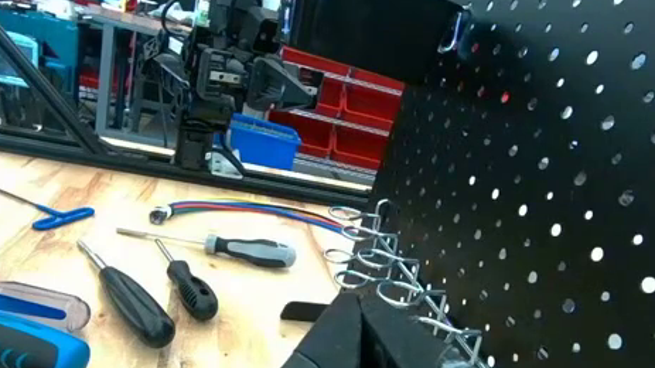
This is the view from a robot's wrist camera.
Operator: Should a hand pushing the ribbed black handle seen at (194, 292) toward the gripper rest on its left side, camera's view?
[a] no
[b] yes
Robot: [b] yes
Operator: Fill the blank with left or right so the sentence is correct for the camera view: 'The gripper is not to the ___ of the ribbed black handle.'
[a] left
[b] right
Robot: [a] left
